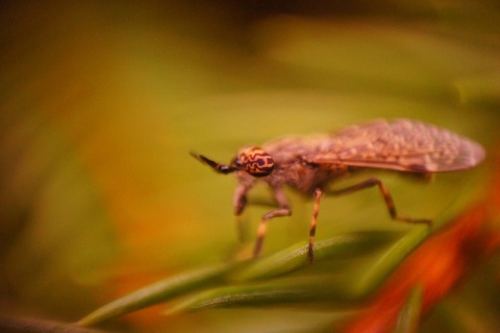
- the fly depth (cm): 3.3
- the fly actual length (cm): 1.2
